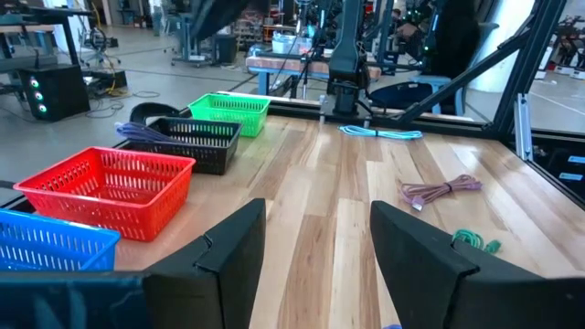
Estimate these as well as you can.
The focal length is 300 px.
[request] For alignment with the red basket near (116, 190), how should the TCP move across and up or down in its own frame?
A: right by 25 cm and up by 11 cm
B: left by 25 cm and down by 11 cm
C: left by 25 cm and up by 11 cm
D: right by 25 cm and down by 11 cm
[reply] B
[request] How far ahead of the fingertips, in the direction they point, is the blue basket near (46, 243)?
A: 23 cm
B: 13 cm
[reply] B
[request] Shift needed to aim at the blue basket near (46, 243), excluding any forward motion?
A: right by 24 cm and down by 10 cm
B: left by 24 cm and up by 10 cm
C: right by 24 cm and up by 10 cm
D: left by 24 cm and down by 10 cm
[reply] D
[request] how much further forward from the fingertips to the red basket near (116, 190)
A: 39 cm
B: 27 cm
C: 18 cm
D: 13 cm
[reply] B
